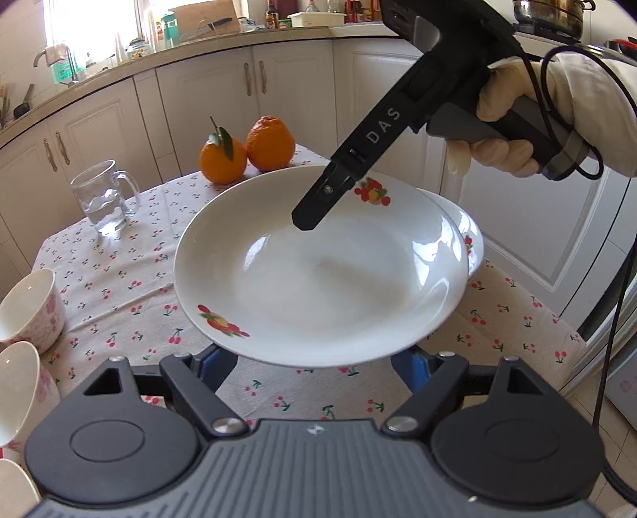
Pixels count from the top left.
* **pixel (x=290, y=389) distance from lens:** 0.199 m
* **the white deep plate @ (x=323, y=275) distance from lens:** 0.187 m
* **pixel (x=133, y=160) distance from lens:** 0.930 m
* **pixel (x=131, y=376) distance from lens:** 0.073 m
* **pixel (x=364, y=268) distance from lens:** 0.189 m
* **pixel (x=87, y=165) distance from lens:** 0.825 m
